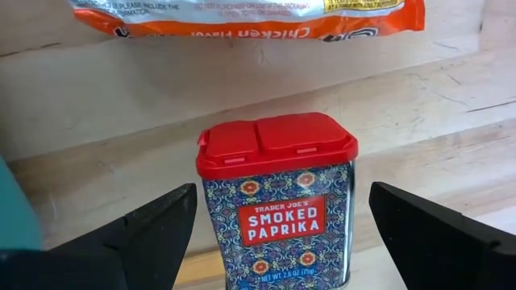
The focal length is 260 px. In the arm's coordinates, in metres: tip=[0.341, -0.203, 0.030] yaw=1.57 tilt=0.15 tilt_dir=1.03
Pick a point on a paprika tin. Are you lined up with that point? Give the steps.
Paprika tin: at (275, 200)
Spot straight below the gripper: (284, 192)
Gap right in the image: about -0.004 m
Gap up in the image: about -0.003 m
Image right, in the arm's axes = (cos(yaw), sin(yaw)) = (cos(1.57), sin(1.57)) = (0.001, 1.000)
Image up, in the arm's axes = (-sin(yaw), cos(yaw)) = (-1.000, 0.001)
Move = gap right * image right + gap up * image up = -0.004 * (0.001, 1.000) + (-0.003) * (-1.000, 0.001) = (0.003, -0.004) m
Target = tip + move = (0.341, -0.203) + (0.003, -0.004) = (0.344, -0.207) m
Length of the move = sqrt(0.003^2 + (-0.004)^2) = 0.005 m
Lined up (within 0.02 m)? 0.005 < 0.02, so yes
